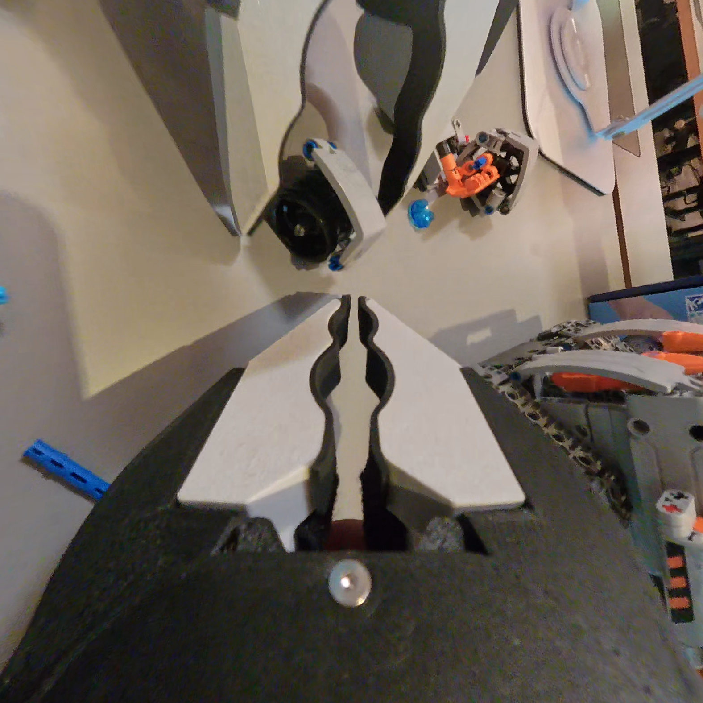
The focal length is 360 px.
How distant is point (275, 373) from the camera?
0.305 ft

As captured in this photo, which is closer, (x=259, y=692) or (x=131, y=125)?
(x=259, y=692)

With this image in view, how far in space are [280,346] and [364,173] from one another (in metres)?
0.120

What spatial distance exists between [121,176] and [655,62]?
2.038 metres

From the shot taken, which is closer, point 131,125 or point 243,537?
point 243,537

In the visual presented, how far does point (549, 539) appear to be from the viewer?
0.197 feet

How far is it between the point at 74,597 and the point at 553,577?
0.228ft

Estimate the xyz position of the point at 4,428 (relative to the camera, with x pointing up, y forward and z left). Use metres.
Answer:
(-0.021, 0.100, 0.095)

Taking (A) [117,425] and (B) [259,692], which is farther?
(A) [117,425]

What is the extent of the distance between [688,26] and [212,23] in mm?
1881

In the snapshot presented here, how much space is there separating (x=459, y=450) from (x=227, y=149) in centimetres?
10.7

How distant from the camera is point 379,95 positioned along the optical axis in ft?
0.492

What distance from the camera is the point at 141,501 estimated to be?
0.065 meters

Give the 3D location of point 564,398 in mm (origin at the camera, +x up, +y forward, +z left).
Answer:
(-21, 164, -97)

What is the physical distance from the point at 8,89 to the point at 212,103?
0.061 metres

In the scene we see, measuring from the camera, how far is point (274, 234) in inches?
5.84

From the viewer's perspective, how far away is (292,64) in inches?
3.67

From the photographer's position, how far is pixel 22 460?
10.2 centimetres

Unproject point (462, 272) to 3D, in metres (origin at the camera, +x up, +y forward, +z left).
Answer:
(0.049, 0.219, -0.069)

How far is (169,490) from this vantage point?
0.066 metres

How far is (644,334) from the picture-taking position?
174 millimetres
